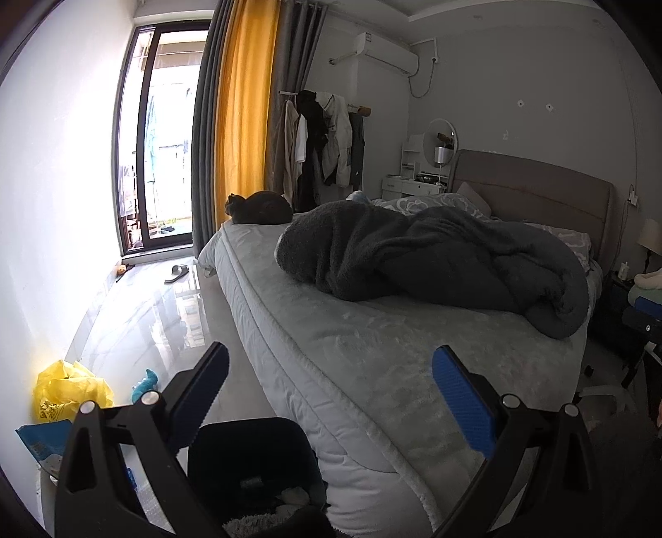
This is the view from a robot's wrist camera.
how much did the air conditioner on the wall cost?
can't tell from the photo

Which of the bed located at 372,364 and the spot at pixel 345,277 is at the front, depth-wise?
the bed located at 372,364

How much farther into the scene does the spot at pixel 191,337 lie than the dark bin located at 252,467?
582 mm

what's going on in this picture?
it's a bedroom with a dark blanket bunched up on a light-coloured bed, a dark cat at the corner of the mattress, clothes on a rack, and gripper jaws in the foreground.

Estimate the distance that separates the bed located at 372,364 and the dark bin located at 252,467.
415 mm

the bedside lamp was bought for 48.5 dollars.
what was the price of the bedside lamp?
the bedside lamp was 48.5 dollars.

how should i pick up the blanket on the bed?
grab a thick fold firmly and lift it slowly so it doesn't drag the other bedding along.

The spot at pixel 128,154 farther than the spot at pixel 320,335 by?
1082 mm

